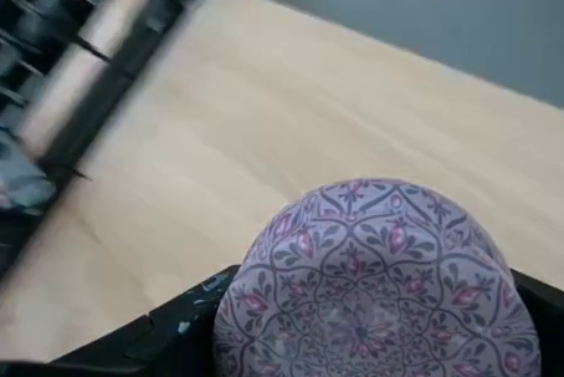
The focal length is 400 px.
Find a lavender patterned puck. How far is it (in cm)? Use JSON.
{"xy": [375, 335], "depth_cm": 7.4}
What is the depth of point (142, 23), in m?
0.551
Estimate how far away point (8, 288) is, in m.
0.538
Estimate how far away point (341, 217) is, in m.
0.074
